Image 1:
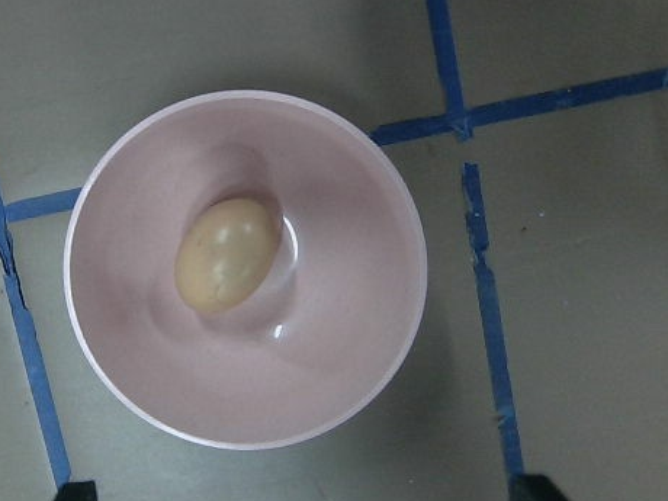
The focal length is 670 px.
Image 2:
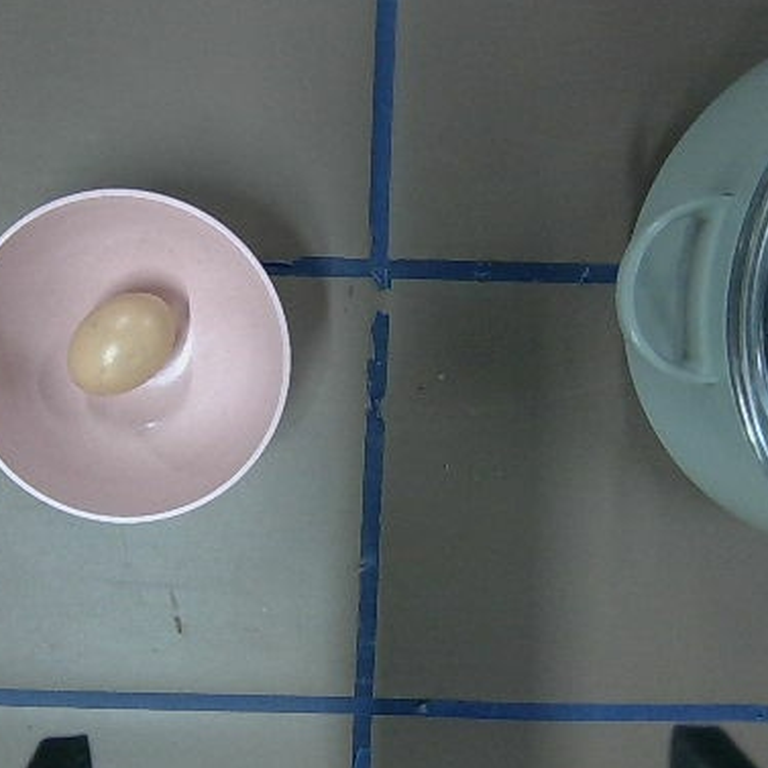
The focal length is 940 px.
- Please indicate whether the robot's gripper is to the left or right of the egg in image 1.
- Right
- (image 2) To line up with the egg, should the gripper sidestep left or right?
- Left
